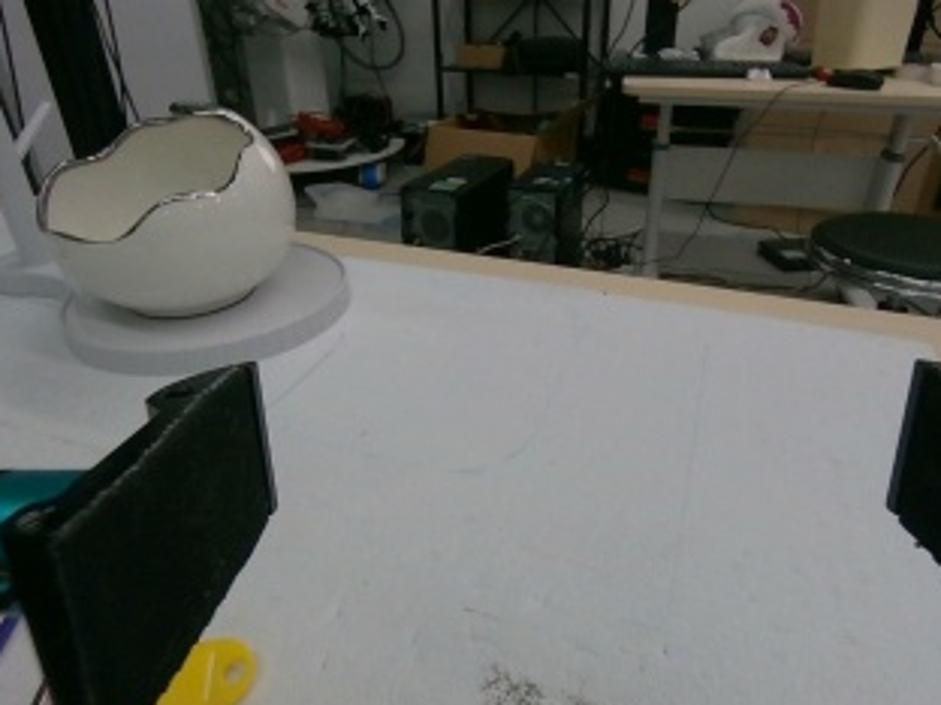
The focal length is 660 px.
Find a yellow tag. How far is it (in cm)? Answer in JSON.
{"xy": [209, 685], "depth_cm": 19.2}
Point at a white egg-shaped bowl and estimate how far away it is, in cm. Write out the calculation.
Pixel: (164, 212)
Edges: (66, 276), (279, 163)
Size in pixels = sqrt((279 - 66)**2 + (276 - 163)**2) = 241 px
True size ~ 12.7 cm
Depth = focal length * true size / size in pixels = 660 * 12.7 / 241 = 34.8 cm
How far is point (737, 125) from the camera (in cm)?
202.1
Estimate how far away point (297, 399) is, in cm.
32.8
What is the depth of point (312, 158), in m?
2.746
